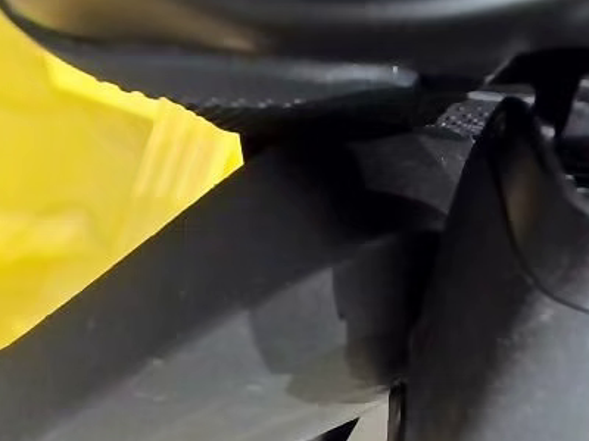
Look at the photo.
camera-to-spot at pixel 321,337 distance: 4 inches
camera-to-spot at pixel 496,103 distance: 3 inches
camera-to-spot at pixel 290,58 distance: 2 inches
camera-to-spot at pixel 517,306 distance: 2 inches
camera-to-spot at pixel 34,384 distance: 6 inches
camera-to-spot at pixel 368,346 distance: 3 inches
